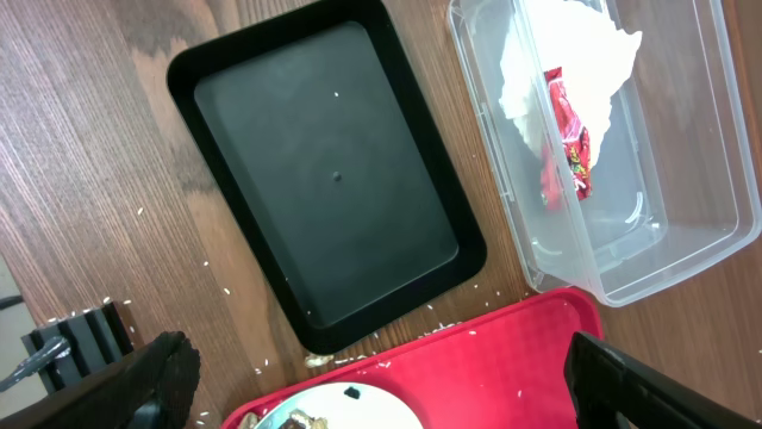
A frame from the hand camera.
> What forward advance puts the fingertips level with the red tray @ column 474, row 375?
approximately 21.6 centimeters
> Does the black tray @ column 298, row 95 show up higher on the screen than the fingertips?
yes
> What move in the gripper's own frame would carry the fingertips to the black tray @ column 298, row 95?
left 7.4 centimeters; up 1.6 centimeters; forward 28.6 centimeters
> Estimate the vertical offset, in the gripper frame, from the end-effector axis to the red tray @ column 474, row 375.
down 25.4 centimeters
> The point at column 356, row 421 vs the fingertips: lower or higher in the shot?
lower
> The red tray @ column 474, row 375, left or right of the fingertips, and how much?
right 9.7 centimeters
